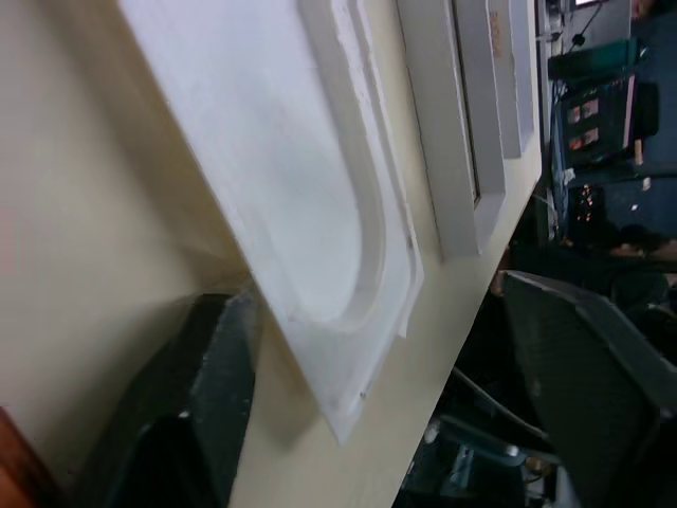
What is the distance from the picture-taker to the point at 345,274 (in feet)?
0.421

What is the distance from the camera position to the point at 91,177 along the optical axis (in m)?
0.069

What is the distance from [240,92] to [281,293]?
0.043 metres

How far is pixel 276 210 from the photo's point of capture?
0.097m

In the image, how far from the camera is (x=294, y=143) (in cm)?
10.7

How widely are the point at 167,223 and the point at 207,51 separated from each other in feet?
0.111

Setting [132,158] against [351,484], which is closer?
[132,158]

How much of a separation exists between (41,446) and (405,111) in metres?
0.174

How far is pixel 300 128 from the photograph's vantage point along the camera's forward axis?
0.362 ft

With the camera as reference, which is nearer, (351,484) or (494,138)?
(351,484)

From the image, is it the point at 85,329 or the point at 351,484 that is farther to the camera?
the point at 351,484

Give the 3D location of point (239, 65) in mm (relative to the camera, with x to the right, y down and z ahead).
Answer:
(-21, -40, 88)

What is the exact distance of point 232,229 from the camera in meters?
0.080

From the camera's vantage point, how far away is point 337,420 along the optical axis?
0.103 meters

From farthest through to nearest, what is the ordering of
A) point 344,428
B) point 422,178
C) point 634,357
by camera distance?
point 422,178 > point 344,428 > point 634,357

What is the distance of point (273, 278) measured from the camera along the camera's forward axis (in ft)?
0.289

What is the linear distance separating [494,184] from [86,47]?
0.781ft

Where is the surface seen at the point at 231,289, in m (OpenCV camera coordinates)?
(-0.021, 0.007, 0.080)

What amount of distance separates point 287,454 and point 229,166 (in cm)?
7.5

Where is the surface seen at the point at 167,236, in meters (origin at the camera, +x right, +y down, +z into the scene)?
(-0.033, -0.004, 0.081)

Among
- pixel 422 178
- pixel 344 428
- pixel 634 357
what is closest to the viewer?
pixel 634 357

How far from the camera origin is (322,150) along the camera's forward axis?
11.9 cm
